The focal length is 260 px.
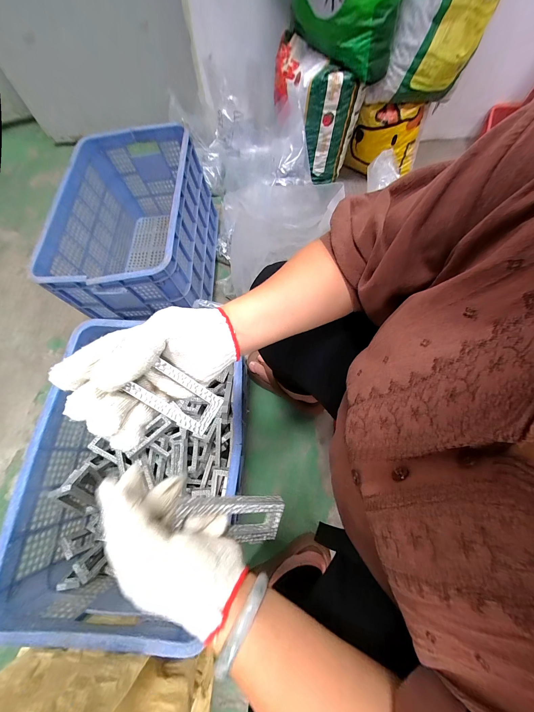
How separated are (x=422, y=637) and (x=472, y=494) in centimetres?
10.1

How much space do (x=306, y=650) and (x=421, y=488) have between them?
0.505 feet

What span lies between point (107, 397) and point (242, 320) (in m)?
0.14

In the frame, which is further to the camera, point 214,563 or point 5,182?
point 5,182

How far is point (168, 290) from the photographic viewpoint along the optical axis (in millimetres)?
619

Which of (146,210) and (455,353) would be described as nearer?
(455,353)

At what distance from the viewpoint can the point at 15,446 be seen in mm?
712

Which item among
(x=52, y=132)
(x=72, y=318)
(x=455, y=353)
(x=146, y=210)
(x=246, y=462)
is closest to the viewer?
(x=455, y=353)

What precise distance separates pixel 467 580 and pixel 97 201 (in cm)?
108.3

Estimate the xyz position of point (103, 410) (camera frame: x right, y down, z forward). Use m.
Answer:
(-0.141, 0.047, 0.222)

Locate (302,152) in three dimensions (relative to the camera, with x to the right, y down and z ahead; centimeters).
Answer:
(11.4, -65.2, 82.2)

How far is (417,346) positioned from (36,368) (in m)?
1.02

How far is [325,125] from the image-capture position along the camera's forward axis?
0.83 meters

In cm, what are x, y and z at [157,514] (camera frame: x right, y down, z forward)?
(-10.4, 15.0, 24.3)

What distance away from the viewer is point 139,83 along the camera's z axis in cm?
94.1

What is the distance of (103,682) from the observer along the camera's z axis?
0.29 meters

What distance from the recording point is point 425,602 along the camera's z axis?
0.16m

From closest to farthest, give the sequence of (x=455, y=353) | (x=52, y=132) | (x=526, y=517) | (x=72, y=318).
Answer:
(x=526, y=517) < (x=455, y=353) < (x=72, y=318) < (x=52, y=132)

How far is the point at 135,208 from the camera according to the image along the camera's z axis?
94.0cm

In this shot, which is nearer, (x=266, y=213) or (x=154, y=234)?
(x=266, y=213)

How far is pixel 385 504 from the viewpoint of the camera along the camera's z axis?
0.19 m

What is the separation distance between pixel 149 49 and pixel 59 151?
1.777 ft

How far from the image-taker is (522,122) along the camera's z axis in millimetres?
156
